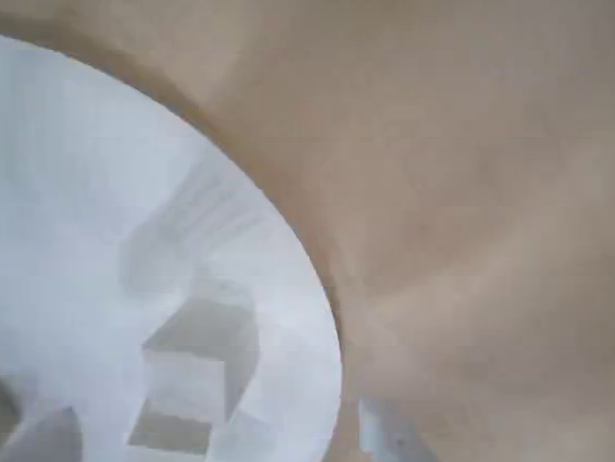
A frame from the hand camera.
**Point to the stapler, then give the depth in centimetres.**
There isn't a stapler in this view.

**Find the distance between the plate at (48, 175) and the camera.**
Around 9.5 cm.

